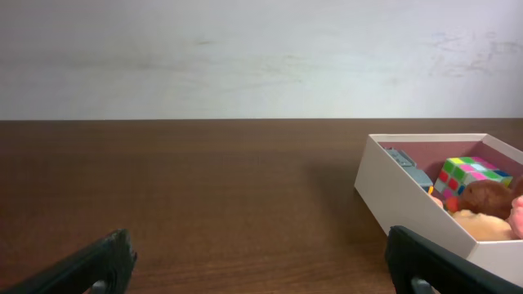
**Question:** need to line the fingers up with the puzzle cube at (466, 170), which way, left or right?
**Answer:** Right, that's it.

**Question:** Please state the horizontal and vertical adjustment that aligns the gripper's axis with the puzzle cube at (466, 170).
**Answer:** Shift 0.287 m right and 0.119 m down.

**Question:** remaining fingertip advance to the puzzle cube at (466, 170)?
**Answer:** 0.249 m from the fingertips.

